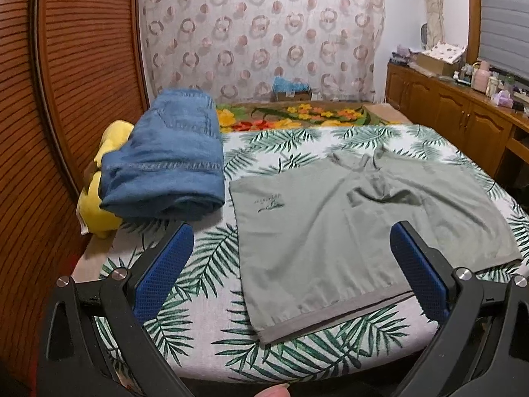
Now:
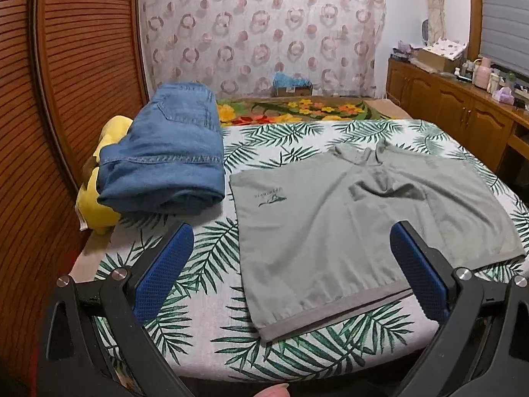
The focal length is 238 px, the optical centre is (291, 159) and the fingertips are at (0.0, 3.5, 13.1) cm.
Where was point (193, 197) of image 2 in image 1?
[194, 203]
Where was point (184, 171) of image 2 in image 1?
[185, 178]
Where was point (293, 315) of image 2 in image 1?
[291, 319]
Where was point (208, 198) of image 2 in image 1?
[208, 204]
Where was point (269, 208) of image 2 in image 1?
[268, 214]
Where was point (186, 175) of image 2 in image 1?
[187, 182]
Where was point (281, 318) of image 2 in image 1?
[279, 321]
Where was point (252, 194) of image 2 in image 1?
[251, 200]
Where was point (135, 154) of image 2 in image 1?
[137, 161]
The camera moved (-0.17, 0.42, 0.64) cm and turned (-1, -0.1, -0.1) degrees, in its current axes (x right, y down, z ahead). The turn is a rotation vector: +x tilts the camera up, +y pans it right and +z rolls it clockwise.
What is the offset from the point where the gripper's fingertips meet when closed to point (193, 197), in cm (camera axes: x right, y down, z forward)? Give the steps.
Same point in image 1: (194, 203)
Lens distortion: small
Without the rotation = (194, 203) rotated by (1, 0.1, 0.1) degrees = (195, 199)
Parallax in x = 195 - 193 = 2 px, too small to triangulate
Depth by eye ≈ 28.4 cm
Right of the camera ≈ -12.5 cm
Down from the camera ≈ 4.8 cm
From the fingertips = (right, down, depth) - fingertips = (-12.5, 4.8, 28.4) - (0.0, 3.5, 13.1) = (-12.5, 1.3, 15.3) cm
Between the fingers? no
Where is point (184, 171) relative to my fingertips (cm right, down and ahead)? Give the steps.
Same point in image 1: (185, 178)
Lens distortion: small
Without the rotation = (185, 178) rotated by (1, 0.1, 0.1) degrees = (186, 174)
Parallax in y = 174 - 171 = 3 px, too small to triangulate
Depth by eye ≈ 28.3 cm
Right of the camera ≈ -13.7 cm
Down from the camera ≈ 1.6 cm
From the fingertips = (right, down, depth) - fingertips = (-13.7, 1.6, 28.3) - (0.0, 3.5, 13.1) = (-13.7, -1.9, 15.2) cm
Between the fingers? no
